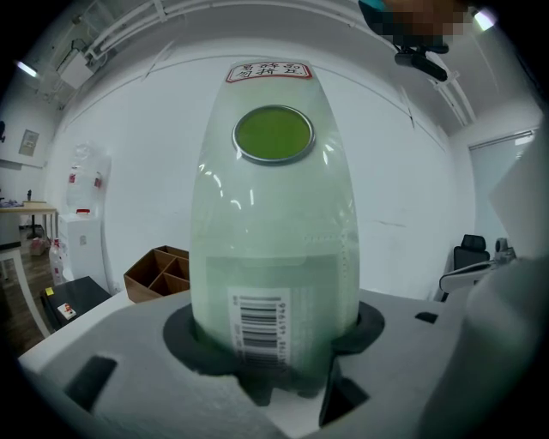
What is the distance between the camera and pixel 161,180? 53.2 centimetres
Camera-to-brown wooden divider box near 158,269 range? 27.7 centimetres
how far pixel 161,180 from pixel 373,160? 121.1 centimetres
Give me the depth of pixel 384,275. 67.6 centimetres
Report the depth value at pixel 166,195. 53.9 centimetres
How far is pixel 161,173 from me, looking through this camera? 53.0 centimetres
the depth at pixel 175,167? 53.6 centimetres
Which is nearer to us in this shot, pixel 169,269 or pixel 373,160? pixel 169,269
